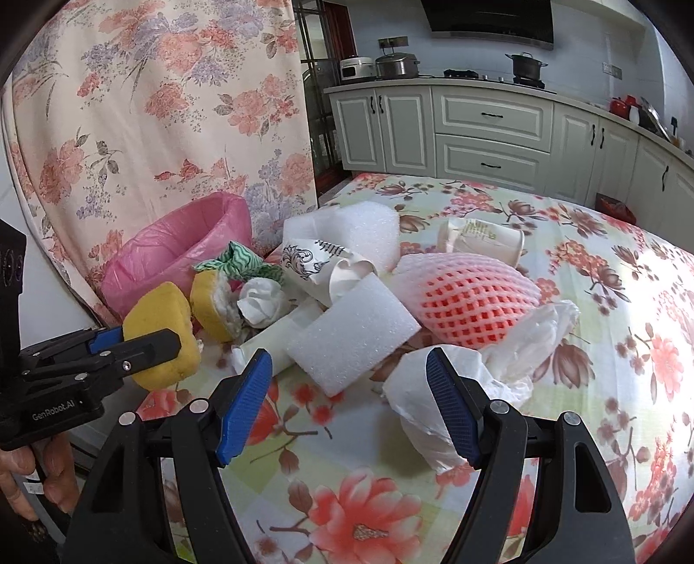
Operator: How long is the white foam block at (367, 324) at its longest point? Answer in inches.
Robot: 3.2
Operator: Tell me how wide the white foam block at (367, 324) is. Answer in inches.
Robot: 2.0
Operator: What's the distance between the white foam block at (367, 324) and the flowered cloth at (328, 480)? Answer in inches.
Robot: 4.6
Operator: Compare the depth of the flowered cloth at (328, 480) and the sponge at (213, 302); which is closer to the camera?
Robot: flowered cloth
Operator: Estimate how far from the lens the white foam block at (367, 324) is. Answer in inches.
Robot: 7.0
